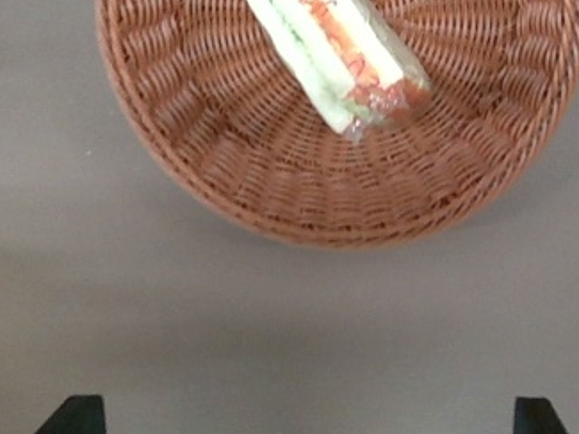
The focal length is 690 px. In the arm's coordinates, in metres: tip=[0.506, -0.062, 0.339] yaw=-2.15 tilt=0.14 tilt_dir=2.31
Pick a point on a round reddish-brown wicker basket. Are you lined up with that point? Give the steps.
Round reddish-brown wicker basket: at (505, 107)
Going straight down, the gripper lands at: (362, 116)
Offset right in the image ≈ 0.094 m
Offset up in the image ≈ 0.011 m
Image right, in the arm's axes = (cos(yaw), sin(yaw)) = (cos(-2.15), sin(-2.15)) = (-0.547, -0.837)
Image up, in the arm's axes = (-sin(yaw), cos(yaw)) = (0.837, -0.547)
Move = offset right × image right + offset up × image up = 0.094 × (-0.547, -0.837) + 0.011 × (0.837, -0.547) = (-0.042, -0.085) m
Goal = tip + move = (0.506, -0.062) + (-0.042, -0.085) = (0.464, -0.147) m
Length of the move = √((-0.042)² + (-0.085)²) = 0.095 m
Lined up (within 0.02 m)? 0.095 ≥ 0.02, so no
